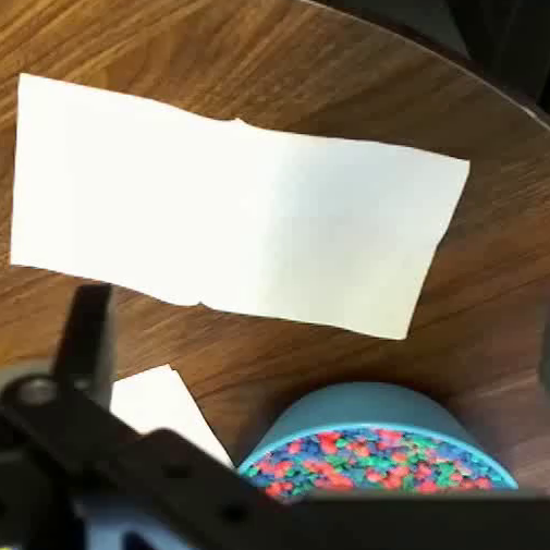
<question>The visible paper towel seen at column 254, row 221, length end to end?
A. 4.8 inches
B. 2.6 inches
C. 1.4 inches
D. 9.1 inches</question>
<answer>D</answer>
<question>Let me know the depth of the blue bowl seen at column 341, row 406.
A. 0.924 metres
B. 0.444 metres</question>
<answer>B</answer>
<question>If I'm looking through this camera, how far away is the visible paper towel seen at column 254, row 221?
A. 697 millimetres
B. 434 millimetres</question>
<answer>B</answer>
